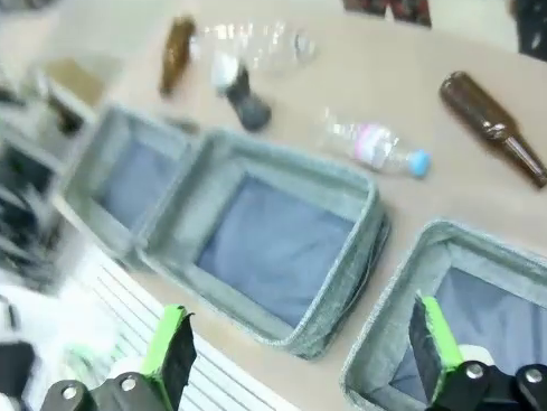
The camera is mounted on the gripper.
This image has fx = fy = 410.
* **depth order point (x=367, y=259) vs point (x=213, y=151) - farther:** Point (x=213, y=151)
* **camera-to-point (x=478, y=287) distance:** 42.7 centimeters
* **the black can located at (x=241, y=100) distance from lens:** 60.5 centimeters
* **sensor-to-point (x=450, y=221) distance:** 39.4 centimeters
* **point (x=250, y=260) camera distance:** 58.4 centimeters
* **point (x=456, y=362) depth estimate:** 9.8 centimeters
